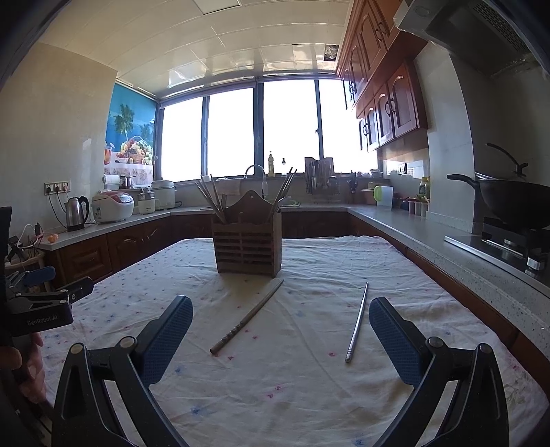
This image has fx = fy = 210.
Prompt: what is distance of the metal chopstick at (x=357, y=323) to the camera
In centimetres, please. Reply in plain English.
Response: Roughly 26.6 cm.

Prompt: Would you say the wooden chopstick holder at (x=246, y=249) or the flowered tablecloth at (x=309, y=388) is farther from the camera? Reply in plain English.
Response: The wooden chopstick holder is deeper.

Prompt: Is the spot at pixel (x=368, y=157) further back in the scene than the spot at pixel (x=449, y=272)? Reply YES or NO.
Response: YES

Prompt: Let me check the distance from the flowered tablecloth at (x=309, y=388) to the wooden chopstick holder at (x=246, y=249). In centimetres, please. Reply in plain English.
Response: Straight line: 32.9 cm.

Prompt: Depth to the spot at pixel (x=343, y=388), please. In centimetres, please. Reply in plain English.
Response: Maybe 16.0 cm.

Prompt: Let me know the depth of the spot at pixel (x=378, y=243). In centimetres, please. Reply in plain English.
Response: 66.2 cm, roughly.

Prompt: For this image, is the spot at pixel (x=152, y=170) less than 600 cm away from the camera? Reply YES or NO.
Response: YES

